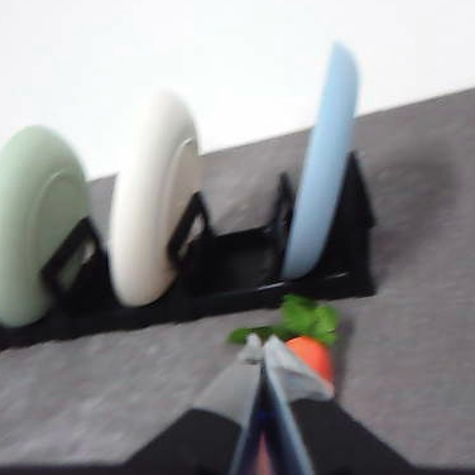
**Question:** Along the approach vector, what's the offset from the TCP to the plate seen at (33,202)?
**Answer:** ~35.6 centimetres

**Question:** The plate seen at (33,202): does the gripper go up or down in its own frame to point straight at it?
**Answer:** down

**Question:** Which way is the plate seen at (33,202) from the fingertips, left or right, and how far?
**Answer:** left by 19.7 centimetres

